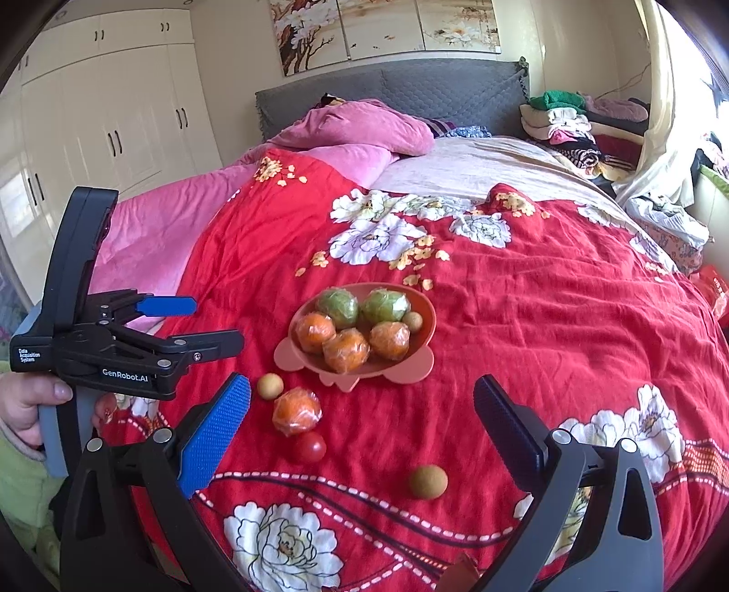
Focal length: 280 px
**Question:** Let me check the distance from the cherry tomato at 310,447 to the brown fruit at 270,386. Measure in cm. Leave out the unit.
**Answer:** 7.8

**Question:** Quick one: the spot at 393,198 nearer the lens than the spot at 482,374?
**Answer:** No.

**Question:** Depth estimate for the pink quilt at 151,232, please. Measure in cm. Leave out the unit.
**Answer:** 40.6

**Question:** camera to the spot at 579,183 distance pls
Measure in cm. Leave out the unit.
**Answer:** 62.5

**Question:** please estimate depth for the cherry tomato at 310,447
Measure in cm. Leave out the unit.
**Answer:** 19.5

